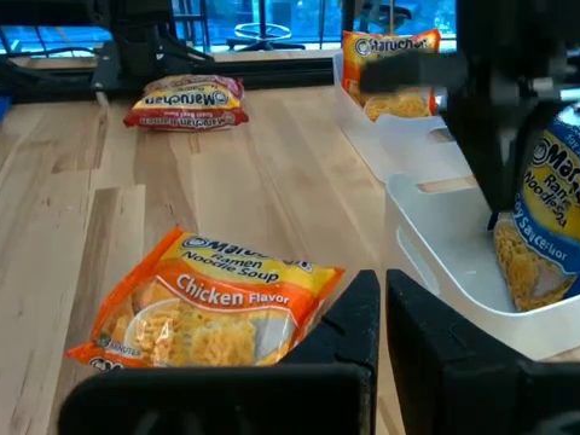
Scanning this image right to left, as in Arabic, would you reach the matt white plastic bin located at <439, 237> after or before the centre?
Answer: Before
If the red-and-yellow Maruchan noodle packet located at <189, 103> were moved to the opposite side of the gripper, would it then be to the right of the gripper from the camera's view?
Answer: Yes
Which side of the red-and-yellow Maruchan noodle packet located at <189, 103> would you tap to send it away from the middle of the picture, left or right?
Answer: Right
